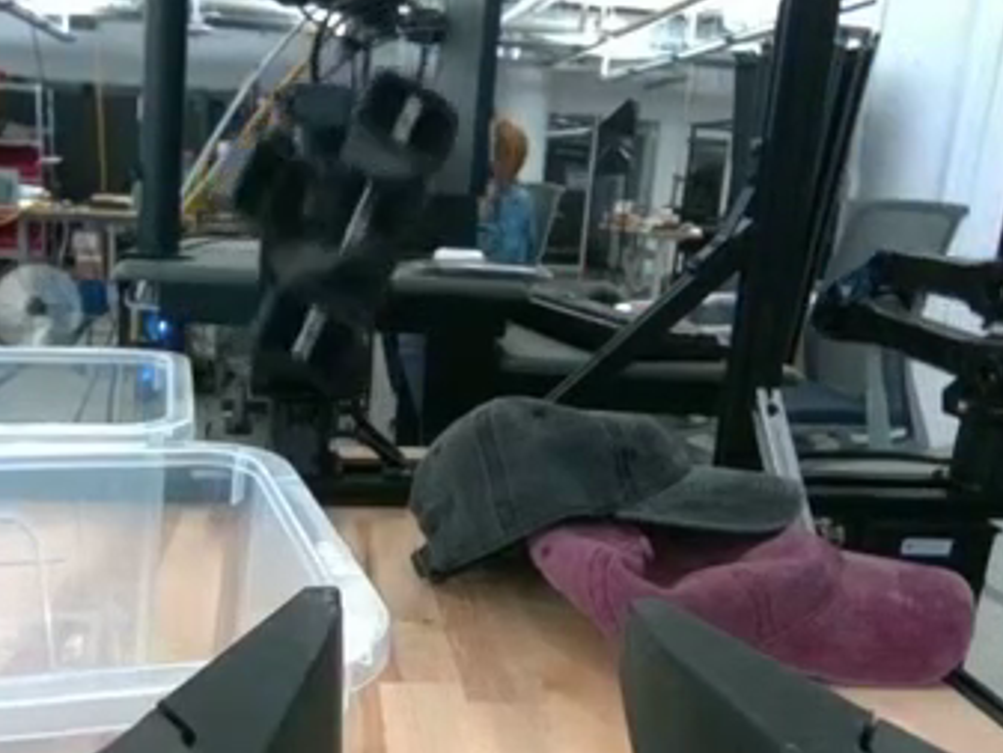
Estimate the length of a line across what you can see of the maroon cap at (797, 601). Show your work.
Physical span ≈ 22.5 cm
Endpoints: (535, 548), (969, 637)
Apparent span = √((969 - 535)² + (637 - 548)²) = 443 px
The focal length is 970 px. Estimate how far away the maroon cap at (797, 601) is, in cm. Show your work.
Distance from the camera = focal length · physical span / apparent span = 970 · 22.5 / 443 = 49.3 cm
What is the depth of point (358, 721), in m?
0.43
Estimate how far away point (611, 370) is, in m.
0.72
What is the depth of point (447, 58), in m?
0.99
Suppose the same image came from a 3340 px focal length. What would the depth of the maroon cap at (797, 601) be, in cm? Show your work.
Distance from the camera = focal length · physical span / apparent span = 3340 · 22.5 / 443 = 169.6 cm
